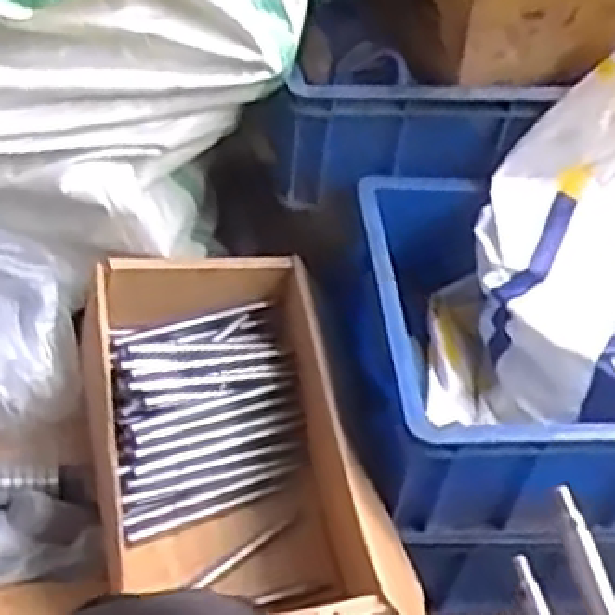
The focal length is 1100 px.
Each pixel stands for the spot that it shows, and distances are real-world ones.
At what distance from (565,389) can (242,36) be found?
1.311 ft

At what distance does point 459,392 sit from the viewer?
970mm

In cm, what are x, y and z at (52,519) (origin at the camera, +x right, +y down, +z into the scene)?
(-21.0, 17.3, 91.0)

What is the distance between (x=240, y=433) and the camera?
977mm

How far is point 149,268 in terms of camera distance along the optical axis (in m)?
1.00

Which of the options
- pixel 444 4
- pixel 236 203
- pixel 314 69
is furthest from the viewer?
pixel 236 203

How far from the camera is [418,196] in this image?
1.04m

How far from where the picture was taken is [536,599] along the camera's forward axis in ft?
1.60

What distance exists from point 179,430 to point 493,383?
28.0 centimetres

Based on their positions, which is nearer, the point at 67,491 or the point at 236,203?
the point at 67,491

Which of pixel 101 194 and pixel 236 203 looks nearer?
pixel 101 194

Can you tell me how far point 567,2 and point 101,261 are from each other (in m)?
0.46

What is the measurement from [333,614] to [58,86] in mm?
456

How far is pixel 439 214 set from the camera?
106.9cm

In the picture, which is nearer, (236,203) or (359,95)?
(359,95)

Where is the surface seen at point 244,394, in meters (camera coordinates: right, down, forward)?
(-0.057, 0.077, 0.994)

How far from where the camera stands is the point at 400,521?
92.2cm

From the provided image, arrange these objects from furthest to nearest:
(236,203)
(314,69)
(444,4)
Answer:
(236,203)
(314,69)
(444,4)

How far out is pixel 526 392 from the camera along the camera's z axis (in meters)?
0.98

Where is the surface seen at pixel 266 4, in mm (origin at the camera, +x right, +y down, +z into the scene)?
(-33, -248, 880)

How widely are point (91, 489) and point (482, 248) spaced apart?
0.40m

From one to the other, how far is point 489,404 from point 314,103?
307mm

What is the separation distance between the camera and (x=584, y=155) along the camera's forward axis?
3.221ft
